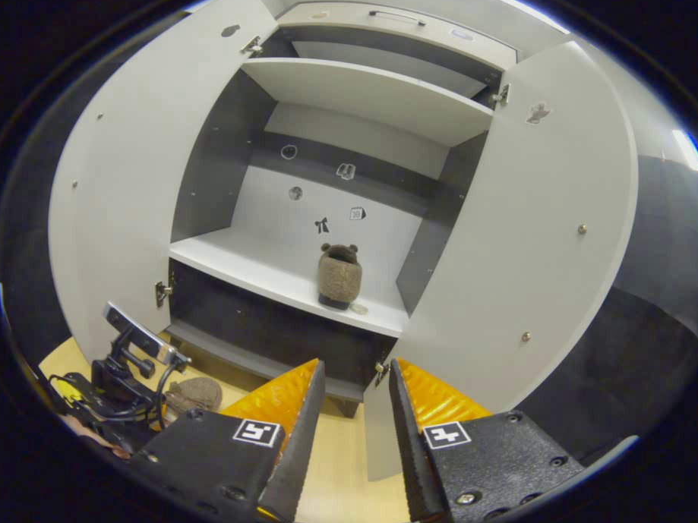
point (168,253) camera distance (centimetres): 37.2
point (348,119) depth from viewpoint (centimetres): 55.4
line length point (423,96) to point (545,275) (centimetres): 39.9
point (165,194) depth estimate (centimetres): 31.4
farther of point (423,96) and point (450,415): point (423,96)
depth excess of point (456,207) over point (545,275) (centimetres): 25.3
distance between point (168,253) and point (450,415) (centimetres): 49.6
